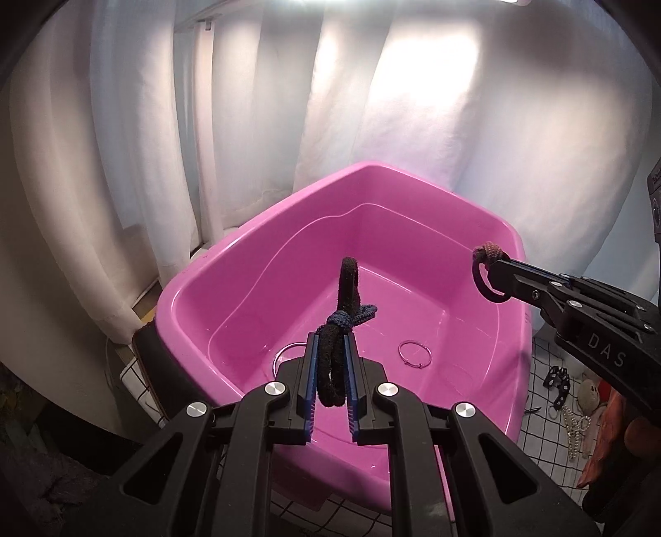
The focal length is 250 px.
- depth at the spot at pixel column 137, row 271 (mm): 333
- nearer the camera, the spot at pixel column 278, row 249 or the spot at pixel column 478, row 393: spot at pixel column 478, row 393
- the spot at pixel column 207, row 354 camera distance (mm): 185
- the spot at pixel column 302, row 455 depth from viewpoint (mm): 95
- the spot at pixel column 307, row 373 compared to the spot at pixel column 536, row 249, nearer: spot at pixel column 307, row 373
